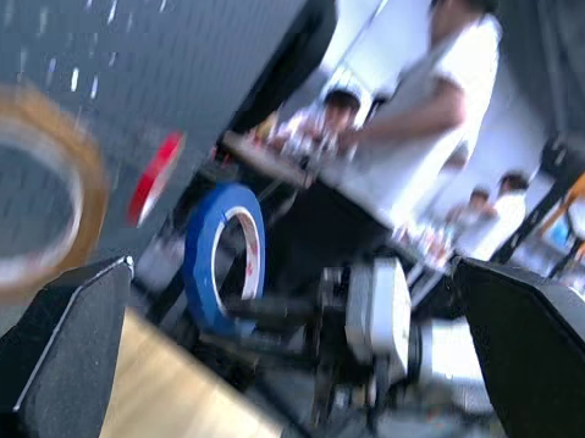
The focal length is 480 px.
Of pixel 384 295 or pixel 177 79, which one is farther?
pixel 177 79

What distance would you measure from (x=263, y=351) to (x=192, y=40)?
0.937ft

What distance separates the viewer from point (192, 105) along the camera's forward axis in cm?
52.5

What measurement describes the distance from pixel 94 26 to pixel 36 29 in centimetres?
4.8

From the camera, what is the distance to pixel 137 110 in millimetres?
412

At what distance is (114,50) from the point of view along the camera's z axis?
0.330 meters

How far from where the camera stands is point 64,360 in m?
0.067

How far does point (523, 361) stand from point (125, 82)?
355mm

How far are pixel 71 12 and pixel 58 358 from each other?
0.263 m

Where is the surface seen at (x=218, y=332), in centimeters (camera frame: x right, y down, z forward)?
(-4.7, 7.2, 30.0)

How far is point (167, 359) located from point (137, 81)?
0.341 m

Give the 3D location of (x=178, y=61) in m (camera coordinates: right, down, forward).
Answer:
(-0.103, -0.142, 0.437)

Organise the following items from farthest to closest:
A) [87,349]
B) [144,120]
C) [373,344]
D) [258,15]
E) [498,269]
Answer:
[258,15]
[144,120]
[373,344]
[498,269]
[87,349]

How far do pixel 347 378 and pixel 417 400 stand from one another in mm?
66

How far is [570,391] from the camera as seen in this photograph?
0.071 metres

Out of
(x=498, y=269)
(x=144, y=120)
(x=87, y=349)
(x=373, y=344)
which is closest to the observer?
(x=87, y=349)

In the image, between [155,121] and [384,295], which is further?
[155,121]

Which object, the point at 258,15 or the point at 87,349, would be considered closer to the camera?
the point at 87,349

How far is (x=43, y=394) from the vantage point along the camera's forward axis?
0.060 metres

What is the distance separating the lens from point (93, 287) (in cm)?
8.1

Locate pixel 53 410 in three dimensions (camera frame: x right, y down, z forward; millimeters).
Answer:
(-33, 26, 62)

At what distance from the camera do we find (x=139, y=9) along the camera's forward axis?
331 mm

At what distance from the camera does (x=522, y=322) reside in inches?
3.32
